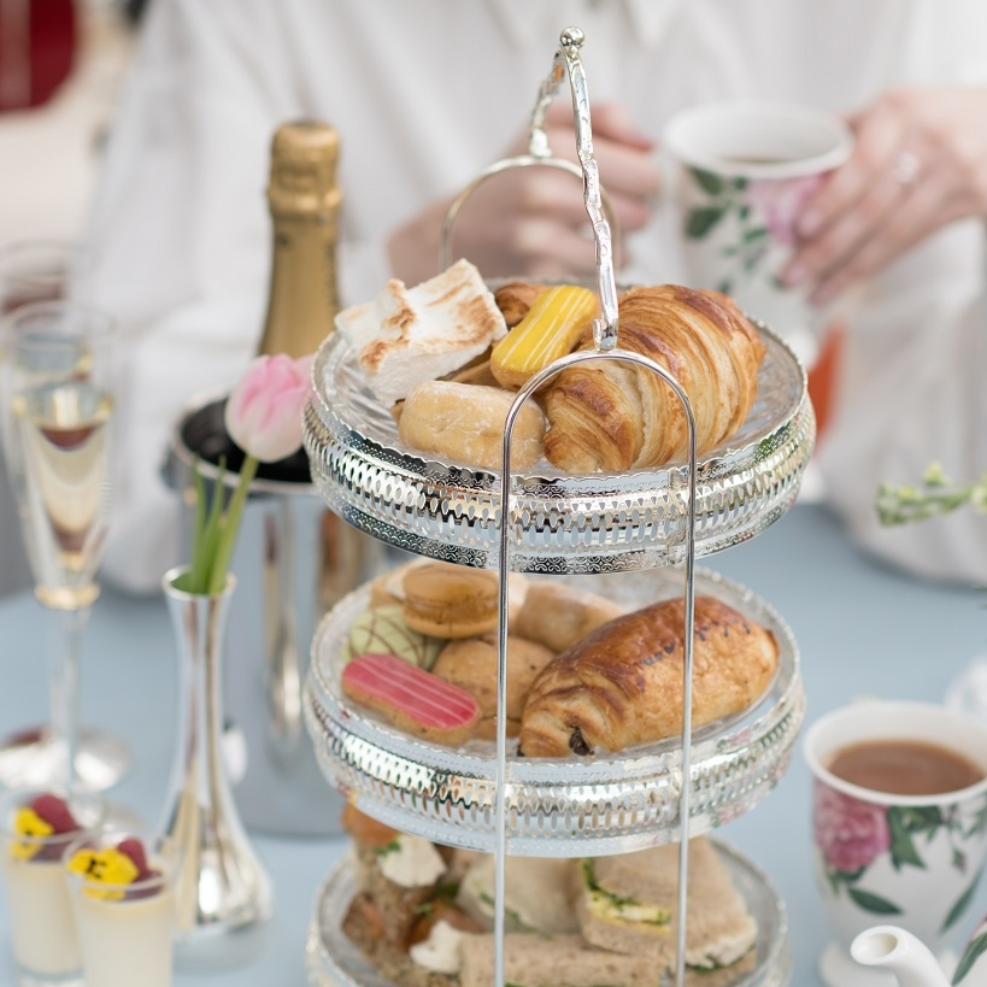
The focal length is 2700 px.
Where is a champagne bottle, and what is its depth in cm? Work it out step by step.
Pixel: (303, 240)
Opposite edges: (298, 356), (307, 122)
Span in pixels = sqrt((307 - 298)^2 + (356 - 122)^2) = 234 px
Physical span ≈ 11.2 cm
Distance from the camera = focal length * physical span / span in pixels = 2700 * 11.2 / 234 = 129.2 cm
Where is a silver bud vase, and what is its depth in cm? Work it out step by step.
Pixel: (210, 799)
Opposite edges: (181, 568), (221, 962)
Span in pixels = sqrt((221 - 181)^2 + (962 - 568)^2) = 396 px
Physical span ≈ 18.2 cm
Distance from the camera = focal length * physical span / span in pixels = 2700 * 18.2 / 396 = 124.1 cm
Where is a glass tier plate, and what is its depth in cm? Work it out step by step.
Pixel: (547, 492)
Opposite edges: (316, 481), (797, 488)
Span in pixels = sqrt((797 - 316)^2 + (488 - 481)^2) = 481 px
Physical span ≈ 18.4 cm
Distance from the camera = focal length * physical span / span in pixels = 2700 * 18.4 / 481 = 103.3 cm
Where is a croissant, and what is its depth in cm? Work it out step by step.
Pixel: (645, 680)
Opposite edges: (520, 726), (773, 636)
Span in pixels = sqrt((773 - 520)^2 + (726 - 636)^2) = 269 px
Physical span ≈ 10.7 cm
Distance from the camera = focal length * physical span / span in pixels = 2700 * 10.7 / 269 = 107.4 cm
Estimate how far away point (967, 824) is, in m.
1.19
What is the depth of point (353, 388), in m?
1.10
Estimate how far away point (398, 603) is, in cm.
115.3
